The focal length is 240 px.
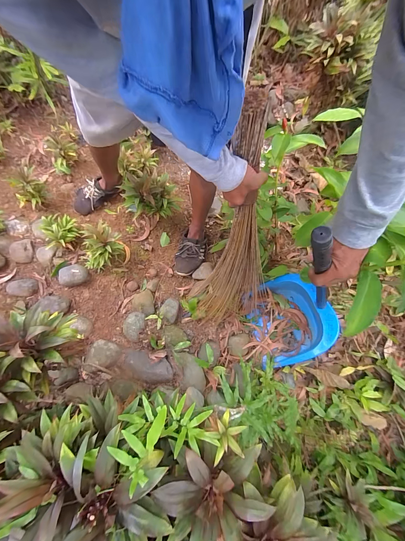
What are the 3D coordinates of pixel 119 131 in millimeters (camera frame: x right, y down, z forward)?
(-201, -336, 576)

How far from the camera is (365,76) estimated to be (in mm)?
888

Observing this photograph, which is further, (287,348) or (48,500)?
(287,348)

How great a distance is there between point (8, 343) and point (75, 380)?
1.376 ft

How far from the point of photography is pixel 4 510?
0.876 ft

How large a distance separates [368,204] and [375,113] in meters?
0.123

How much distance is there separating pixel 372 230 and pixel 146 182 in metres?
0.690

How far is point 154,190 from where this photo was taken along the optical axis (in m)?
0.865

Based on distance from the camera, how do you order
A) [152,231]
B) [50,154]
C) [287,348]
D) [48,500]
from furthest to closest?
1. [50,154]
2. [152,231]
3. [287,348]
4. [48,500]

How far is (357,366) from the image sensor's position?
948 mm

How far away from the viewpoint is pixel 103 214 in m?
1.054

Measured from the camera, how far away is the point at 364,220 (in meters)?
0.386

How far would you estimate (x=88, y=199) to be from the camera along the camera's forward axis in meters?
1.023

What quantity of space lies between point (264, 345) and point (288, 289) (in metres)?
0.232

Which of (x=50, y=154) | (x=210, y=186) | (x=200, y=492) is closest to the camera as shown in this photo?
(x=200, y=492)

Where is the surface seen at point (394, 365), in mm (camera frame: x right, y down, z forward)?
(679, 337, 846)

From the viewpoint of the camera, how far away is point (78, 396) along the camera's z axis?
0.717m

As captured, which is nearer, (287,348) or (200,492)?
(200,492)

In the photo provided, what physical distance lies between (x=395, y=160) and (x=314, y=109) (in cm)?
101.3

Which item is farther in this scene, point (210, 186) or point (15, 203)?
point (15, 203)

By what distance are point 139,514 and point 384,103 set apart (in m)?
0.586

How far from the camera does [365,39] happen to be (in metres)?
0.817

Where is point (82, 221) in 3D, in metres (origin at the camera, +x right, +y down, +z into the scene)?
(-0.517, -0.212, 1.026)
